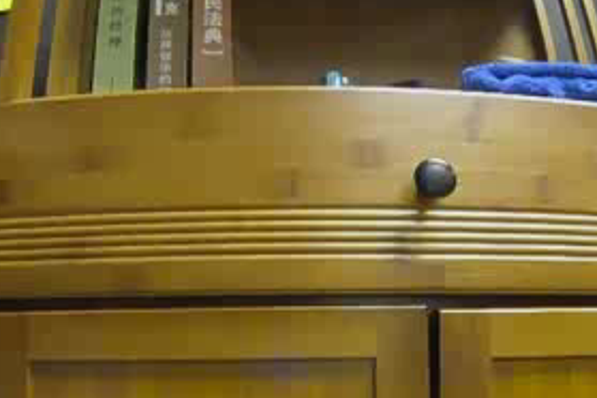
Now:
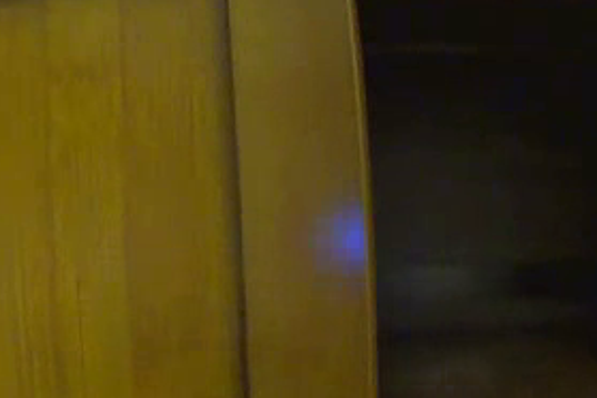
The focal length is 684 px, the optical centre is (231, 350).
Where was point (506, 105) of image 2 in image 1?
hidden
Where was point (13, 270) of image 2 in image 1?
out of view
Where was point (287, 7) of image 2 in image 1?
[394, 386]
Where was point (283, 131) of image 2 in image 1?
out of view
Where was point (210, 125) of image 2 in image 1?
out of view
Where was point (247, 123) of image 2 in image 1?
out of view
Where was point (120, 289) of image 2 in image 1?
out of view
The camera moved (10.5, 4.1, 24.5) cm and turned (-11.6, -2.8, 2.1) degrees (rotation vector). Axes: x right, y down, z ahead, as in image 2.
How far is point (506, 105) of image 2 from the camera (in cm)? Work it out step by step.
Match in image 1: hidden, so can't triangulate
Depth by eye ≈ 47.9 cm
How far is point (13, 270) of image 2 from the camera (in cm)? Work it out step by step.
Match in image 1: out of view, so can't triangulate
Depth by eye ≈ 18.2 cm
